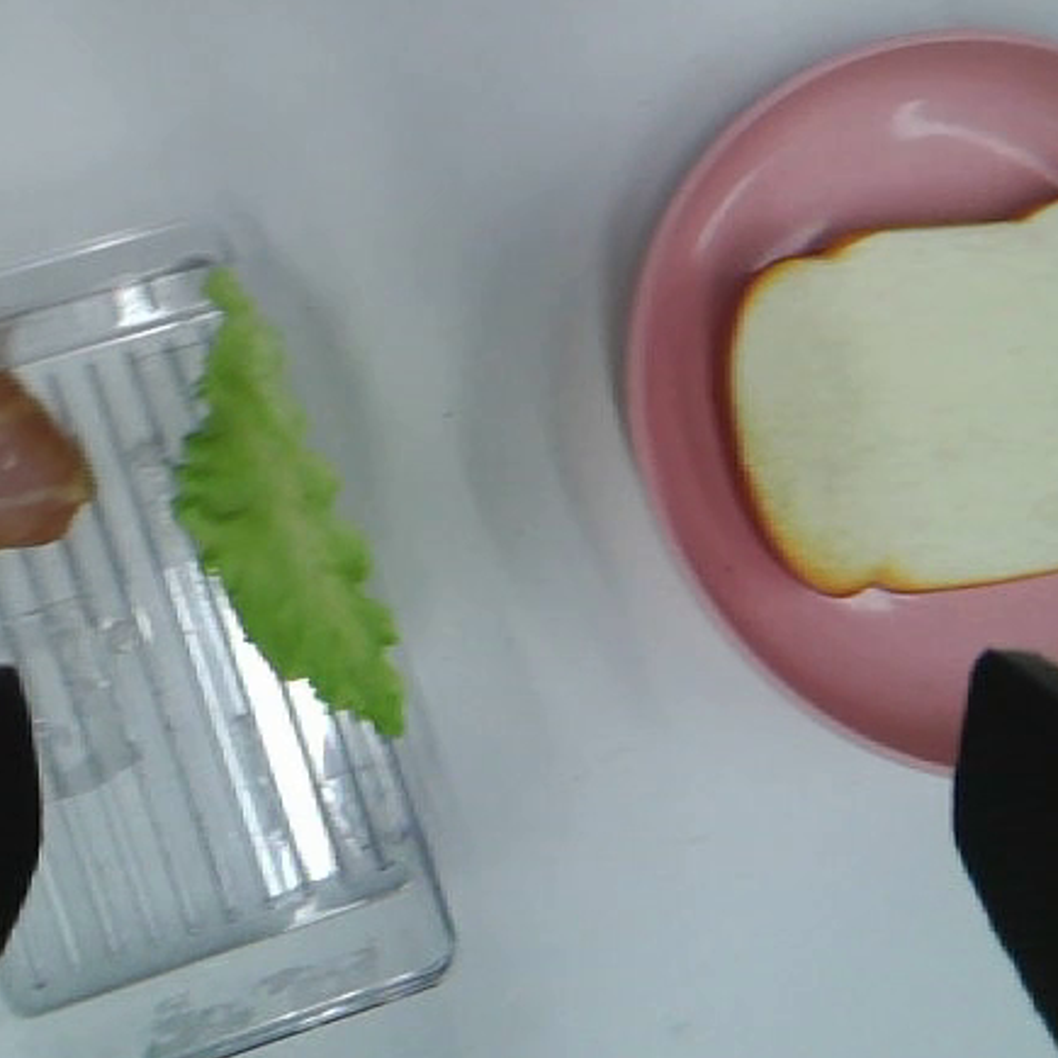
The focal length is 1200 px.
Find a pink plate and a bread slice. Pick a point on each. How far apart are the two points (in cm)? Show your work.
Pink plate: at (969, 127), depth ≈ 35.9 cm
Bread slice: at (964, 409), depth ≈ 33.2 cm
Offset in the image plane ≈ 8.5 cm
Depth offset = 35.9 - 33.2 = 2.7 cm
Straight-line distance = sqrt(offset in the image plane^2 + depth offset^2) = sqrt(8.5^2 + 2.7^2) = 8.9 cm
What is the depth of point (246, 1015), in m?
0.340
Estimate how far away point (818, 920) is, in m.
0.354
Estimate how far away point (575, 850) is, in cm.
34.9
